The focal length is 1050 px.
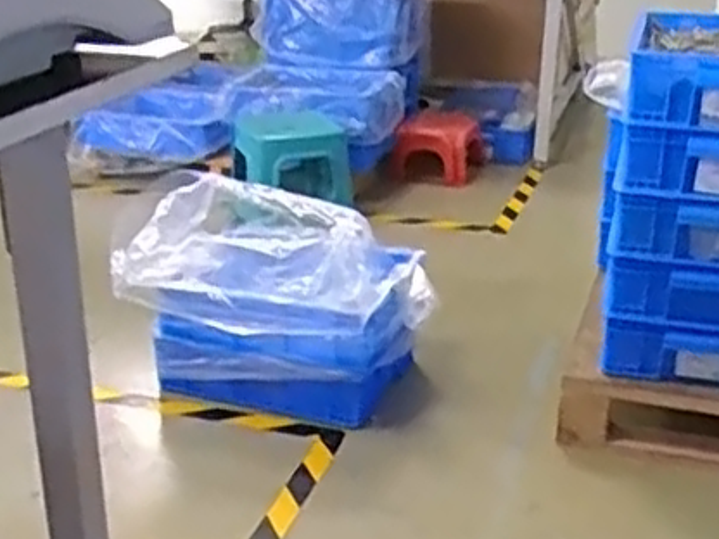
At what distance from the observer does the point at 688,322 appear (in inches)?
63.88

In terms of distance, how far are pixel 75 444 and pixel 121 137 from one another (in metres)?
1.829

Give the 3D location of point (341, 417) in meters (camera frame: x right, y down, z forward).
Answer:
(-0.031, 0.256, 1.820)

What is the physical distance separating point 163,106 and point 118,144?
0.815 feet

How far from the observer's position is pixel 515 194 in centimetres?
283.6

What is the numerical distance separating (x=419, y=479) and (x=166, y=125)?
53.87 inches

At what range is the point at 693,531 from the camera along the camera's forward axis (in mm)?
1588

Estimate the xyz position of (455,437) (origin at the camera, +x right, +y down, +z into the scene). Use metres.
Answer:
(0.157, 0.277, 1.726)

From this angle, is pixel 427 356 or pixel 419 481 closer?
pixel 419 481

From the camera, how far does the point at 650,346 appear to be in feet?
5.438

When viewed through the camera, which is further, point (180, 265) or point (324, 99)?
point (324, 99)

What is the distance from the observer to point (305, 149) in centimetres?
248.7

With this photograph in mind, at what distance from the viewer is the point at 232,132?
2701 millimetres

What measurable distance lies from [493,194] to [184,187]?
1257 millimetres

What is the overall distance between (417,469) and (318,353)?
25.2cm

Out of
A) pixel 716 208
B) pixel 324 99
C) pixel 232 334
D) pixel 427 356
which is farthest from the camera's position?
pixel 324 99

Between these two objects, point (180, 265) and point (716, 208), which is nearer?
point (716, 208)

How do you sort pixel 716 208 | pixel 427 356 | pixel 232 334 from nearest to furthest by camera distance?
pixel 716 208 < pixel 232 334 < pixel 427 356

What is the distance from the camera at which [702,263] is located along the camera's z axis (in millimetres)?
1589

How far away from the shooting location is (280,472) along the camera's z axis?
5.416 ft

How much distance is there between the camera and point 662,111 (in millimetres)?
1523

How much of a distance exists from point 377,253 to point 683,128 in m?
0.592

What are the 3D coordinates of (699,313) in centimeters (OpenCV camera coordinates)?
(52.2, 6.8, 161.5)
